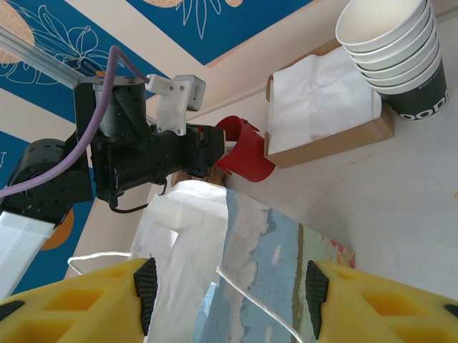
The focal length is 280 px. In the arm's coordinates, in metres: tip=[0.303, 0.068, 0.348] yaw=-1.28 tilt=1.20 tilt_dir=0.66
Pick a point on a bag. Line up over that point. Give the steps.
Bag: at (286, 257)
Where the gripper would land: (443, 332)
Gap right in the picture ≈ -0.083 m
Gap up in the picture ≈ 0.059 m
Picture right, in the arm's axes = (cos(yaw), sin(yaw)) = (cos(-1.28), sin(-1.28)) = (0.287, -0.958)
Picture up, in the arm's axes = (-sin(yaw), cos(yaw)) = (0.958, 0.287)
Move = gap right × picture right + gap up × picture up = -0.083 × (0.287, -0.958) + 0.059 × (0.958, 0.287) = (0.033, 0.096) m
Goal = tip + move = (0.303, 0.068) + (0.033, 0.096) = (0.336, 0.164) m
Length of the move = √(0.033² + 0.096²) = 0.102 m
Lined up before the move (within 0.02 m)? 0.102 ≥ 0.02, so no
